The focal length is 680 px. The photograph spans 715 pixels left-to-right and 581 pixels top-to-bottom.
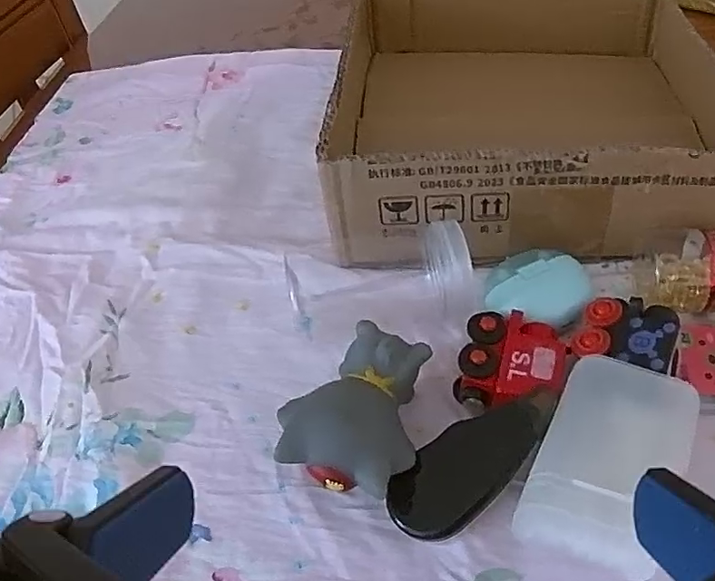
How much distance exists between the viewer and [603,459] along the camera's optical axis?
9.78 inches

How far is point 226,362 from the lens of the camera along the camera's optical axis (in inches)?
13.75

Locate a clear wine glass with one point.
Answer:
(368,285)

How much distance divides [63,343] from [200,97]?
0.832 feet

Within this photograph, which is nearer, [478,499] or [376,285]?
[478,499]

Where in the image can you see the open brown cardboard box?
(540, 130)

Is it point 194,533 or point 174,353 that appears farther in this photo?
point 174,353

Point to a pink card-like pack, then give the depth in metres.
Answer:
(710, 365), 0.304 metres

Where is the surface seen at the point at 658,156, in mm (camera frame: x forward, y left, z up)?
(311, -150, 69)

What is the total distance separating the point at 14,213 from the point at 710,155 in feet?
1.510

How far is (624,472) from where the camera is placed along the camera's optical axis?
244 millimetres

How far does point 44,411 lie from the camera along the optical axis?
0.336 meters

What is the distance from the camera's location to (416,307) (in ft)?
1.187

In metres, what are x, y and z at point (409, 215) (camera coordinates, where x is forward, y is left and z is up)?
(0.352, -0.027, 0.039)

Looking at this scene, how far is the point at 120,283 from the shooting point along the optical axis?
39.3cm

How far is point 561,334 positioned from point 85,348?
0.258m

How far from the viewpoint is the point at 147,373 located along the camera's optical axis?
0.347 m

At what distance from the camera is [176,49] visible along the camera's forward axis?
615mm

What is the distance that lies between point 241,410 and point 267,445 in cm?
2.5

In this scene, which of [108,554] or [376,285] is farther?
[376,285]
